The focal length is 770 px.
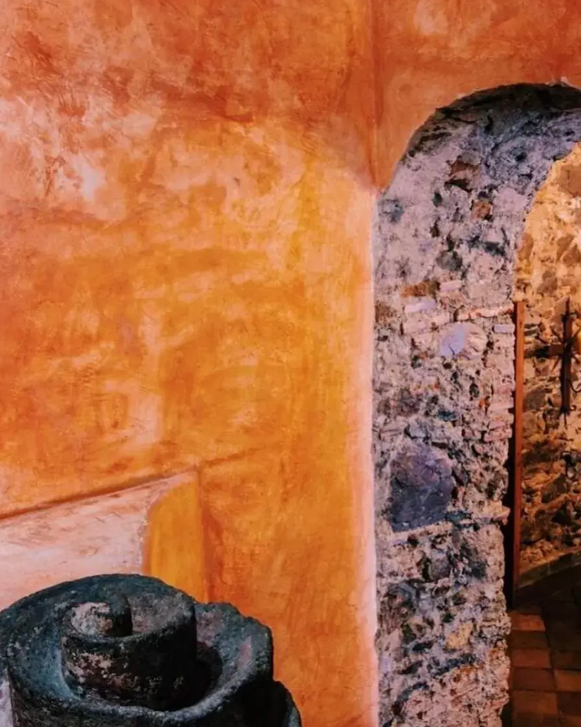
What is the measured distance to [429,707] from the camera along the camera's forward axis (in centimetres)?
333

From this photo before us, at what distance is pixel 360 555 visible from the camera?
3.11 m

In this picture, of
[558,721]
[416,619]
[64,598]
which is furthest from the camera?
[558,721]

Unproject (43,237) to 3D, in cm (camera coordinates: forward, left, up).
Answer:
(218, 68, 35)

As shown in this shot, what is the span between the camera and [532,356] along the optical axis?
6.06m

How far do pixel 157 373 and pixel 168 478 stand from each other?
34 centimetres

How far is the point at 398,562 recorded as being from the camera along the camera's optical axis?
3188 millimetres

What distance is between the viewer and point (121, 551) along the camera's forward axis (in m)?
2.28

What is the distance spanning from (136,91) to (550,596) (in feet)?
17.4

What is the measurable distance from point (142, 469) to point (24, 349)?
0.52m

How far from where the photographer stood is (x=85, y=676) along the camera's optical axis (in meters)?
1.18

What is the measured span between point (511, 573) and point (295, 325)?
13.3 ft

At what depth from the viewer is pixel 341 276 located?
117 inches

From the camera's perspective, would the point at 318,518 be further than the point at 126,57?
Yes

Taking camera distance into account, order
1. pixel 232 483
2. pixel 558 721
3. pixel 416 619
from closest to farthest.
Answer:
pixel 232 483
pixel 416 619
pixel 558 721

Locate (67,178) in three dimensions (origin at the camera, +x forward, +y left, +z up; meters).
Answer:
(2.22, 0.62, 0.51)

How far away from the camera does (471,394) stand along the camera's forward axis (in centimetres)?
336

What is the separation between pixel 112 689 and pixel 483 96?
7.44ft

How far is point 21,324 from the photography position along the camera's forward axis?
2147 mm

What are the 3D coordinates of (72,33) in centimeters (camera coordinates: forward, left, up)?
(222, 60, 90)

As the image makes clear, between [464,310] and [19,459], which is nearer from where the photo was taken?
[19,459]

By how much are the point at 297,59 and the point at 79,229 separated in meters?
1.05

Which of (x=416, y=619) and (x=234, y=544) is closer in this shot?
(x=234, y=544)
